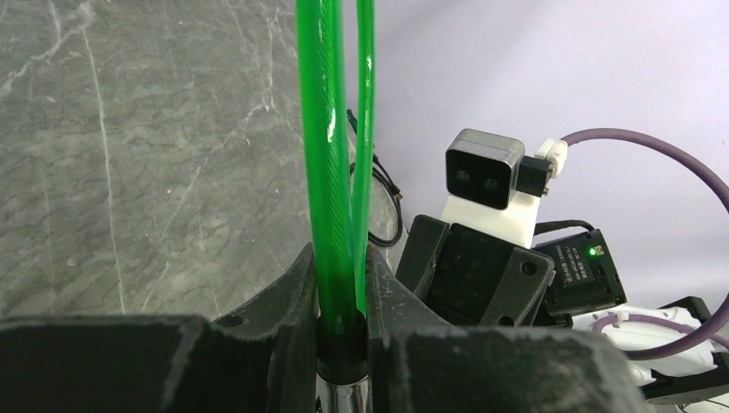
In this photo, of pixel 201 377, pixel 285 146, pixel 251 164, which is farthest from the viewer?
pixel 285 146

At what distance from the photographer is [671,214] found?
0.55 m

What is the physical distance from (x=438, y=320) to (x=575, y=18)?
2.016 ft

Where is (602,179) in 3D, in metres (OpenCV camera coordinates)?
(0.372, -0.046, 0.574)

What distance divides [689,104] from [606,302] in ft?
1.41

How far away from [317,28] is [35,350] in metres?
0.08

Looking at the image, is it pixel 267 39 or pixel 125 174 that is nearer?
pixel 125 174

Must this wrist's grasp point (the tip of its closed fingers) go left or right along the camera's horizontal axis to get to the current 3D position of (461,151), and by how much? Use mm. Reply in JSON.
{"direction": "right", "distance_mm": 64}

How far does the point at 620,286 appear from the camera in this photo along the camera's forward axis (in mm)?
254

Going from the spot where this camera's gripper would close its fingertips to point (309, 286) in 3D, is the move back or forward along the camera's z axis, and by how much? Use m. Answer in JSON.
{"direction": "back", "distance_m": 0.050}

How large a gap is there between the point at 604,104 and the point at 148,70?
599 mm

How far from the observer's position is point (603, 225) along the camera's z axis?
1.941 feet

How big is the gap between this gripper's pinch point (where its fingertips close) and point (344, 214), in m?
0.04

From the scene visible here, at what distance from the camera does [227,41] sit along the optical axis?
1.571 feet

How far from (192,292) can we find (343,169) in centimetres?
27.0

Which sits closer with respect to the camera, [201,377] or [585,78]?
[201,377]

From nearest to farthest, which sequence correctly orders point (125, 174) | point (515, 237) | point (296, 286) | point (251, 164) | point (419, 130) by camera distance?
point (296, 286) < point (515, 237) < point (125, 174) < point (251, 164) < point (419, 130)

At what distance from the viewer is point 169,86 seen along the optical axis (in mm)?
379

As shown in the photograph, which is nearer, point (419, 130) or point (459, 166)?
point (459, 166)

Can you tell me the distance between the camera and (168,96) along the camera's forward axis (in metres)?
0.37

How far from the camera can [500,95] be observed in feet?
1.96

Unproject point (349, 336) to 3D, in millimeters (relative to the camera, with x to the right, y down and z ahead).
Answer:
(-4, 38, 111)

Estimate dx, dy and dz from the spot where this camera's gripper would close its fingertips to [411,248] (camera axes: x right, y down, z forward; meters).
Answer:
(0.035, 0.007, 0.078)

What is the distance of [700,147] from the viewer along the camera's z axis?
0.52 m

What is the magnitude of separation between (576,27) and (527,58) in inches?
2.88

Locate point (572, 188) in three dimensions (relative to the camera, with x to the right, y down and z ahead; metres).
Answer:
(0.336, -0.034, 0.595)

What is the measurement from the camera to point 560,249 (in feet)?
0.90
